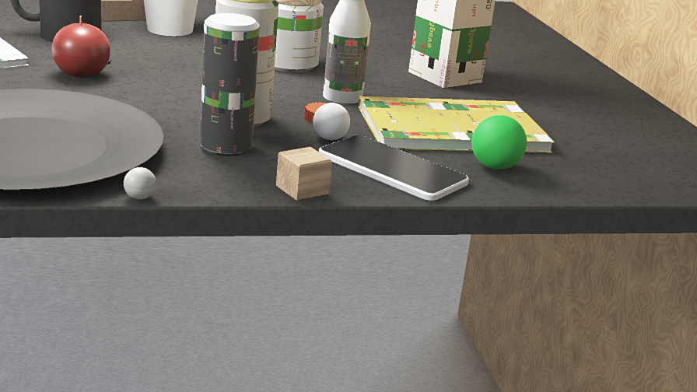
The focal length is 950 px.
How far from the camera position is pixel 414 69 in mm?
1273

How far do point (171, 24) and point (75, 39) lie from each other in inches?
9.61

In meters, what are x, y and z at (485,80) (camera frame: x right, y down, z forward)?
(0.185, -0.156, 1.285)

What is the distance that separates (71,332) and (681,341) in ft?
3.775

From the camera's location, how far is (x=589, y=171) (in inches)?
40.03

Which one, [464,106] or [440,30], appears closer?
[464,106]

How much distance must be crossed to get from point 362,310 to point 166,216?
1.223 meters

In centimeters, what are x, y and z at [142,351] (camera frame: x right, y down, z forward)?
(-39.2, 29.7, 181.2)

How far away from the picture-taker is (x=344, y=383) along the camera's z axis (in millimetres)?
1783

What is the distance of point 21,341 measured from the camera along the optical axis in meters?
1.806

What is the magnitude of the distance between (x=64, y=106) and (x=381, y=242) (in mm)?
1389

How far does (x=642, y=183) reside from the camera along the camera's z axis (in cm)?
99.9

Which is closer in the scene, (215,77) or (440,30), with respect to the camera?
(215,77)

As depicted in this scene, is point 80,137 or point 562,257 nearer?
point 80,137

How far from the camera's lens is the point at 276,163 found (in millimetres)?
952

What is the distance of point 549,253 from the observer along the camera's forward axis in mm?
1607

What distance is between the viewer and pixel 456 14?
1.195m
